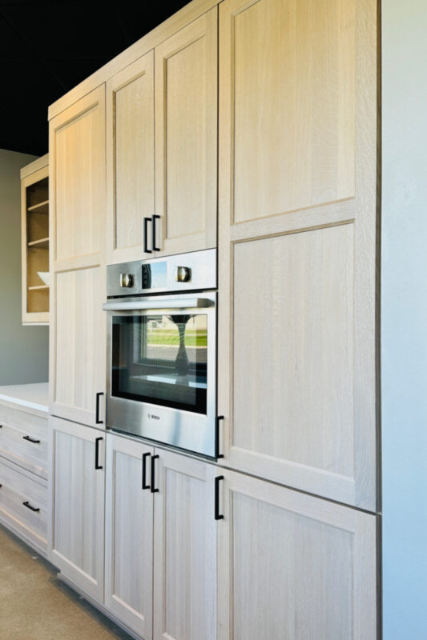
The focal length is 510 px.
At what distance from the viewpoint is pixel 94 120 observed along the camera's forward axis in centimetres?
213

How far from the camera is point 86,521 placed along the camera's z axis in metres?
2.19

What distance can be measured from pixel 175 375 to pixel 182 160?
727 mm

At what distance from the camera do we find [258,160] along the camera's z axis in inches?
56.7

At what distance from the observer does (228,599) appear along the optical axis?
1512 mm

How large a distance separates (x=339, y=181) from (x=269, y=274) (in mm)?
311

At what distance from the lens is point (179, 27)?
5.57 ft

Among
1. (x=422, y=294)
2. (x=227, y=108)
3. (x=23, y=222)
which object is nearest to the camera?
(x=422, y=294)

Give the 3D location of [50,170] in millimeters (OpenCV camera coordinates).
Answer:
(-778, -715, 2451)

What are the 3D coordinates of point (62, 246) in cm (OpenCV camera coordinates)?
(-70, -34, 238)

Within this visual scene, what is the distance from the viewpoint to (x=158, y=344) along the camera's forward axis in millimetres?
1850

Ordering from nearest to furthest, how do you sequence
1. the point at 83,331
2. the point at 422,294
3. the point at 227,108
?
the point at 422,294, the point at 227,108, the point at 83,331

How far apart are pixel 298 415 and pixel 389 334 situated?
1.15 ft

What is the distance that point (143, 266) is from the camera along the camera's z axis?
1881mm

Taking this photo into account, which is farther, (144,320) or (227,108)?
(144,320)

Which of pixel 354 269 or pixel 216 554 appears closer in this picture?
pixel 354 269

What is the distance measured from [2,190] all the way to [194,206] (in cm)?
291

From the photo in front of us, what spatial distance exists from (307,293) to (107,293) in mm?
1018

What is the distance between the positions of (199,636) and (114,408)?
844 millimetres

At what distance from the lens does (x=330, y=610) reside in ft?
4.08

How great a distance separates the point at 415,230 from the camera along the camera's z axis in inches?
41.6

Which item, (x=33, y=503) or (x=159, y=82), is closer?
(x=159, y=82)

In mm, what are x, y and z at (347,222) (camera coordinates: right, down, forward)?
(317, -231, 1216)
